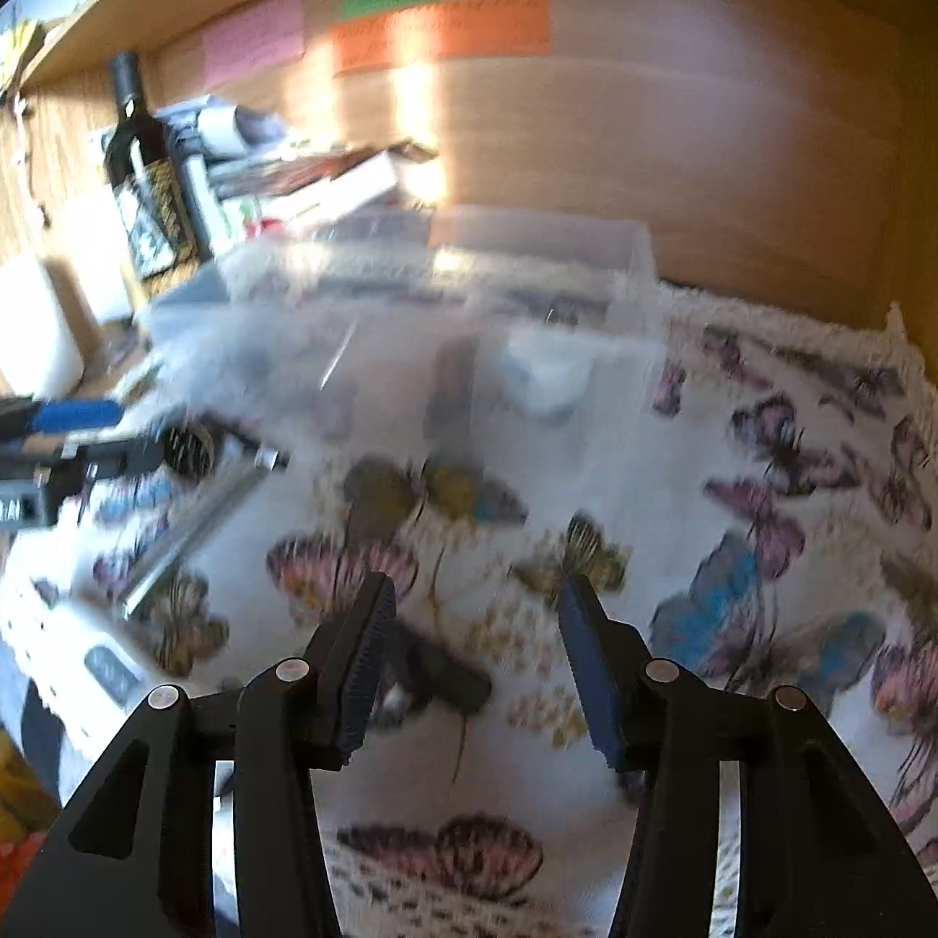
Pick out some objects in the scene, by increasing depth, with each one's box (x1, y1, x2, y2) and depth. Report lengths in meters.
1. black plastic object: [385, 618, 492, 717]; 0.134 m
2. silver metal tube: [115, 454, 271, 619]; 0.188 m
3. clear plastic box: [133, 295, 665, 530]; 0.199 m

